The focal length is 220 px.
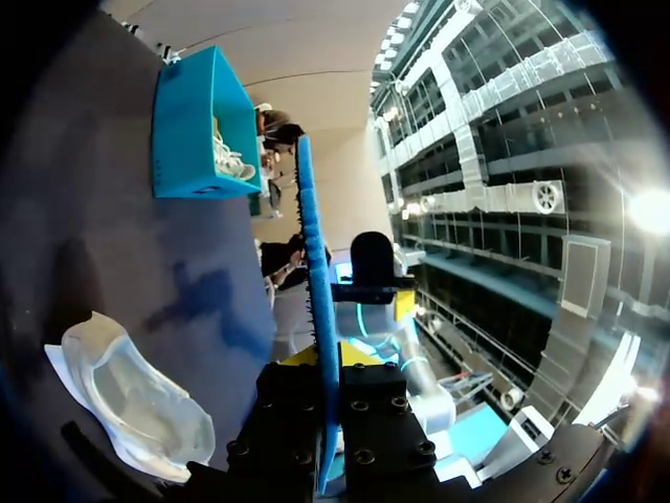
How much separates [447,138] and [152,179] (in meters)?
5.829

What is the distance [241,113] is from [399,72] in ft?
23.026

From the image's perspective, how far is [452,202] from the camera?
4837 mm

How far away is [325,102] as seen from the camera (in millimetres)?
2061

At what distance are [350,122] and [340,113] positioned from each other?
184mm

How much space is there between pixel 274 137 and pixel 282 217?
85.5 centimetres

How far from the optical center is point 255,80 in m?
1.648

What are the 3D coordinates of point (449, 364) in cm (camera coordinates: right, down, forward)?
(371.7, 340.6, 574.4)

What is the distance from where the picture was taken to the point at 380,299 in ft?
1.063

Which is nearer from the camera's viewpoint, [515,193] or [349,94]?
[349,94]

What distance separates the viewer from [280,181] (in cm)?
199.4

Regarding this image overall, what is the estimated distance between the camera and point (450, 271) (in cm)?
548.0

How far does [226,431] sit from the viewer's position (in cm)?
34.7

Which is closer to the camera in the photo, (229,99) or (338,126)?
(229,99)

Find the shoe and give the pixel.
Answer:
(135, 402)

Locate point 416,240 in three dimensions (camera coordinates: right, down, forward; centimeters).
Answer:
(282.6, -55.8, 713.3)

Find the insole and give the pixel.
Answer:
(313,272)

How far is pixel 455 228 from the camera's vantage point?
220.15 inches

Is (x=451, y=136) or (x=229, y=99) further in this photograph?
(x=451, y=136)
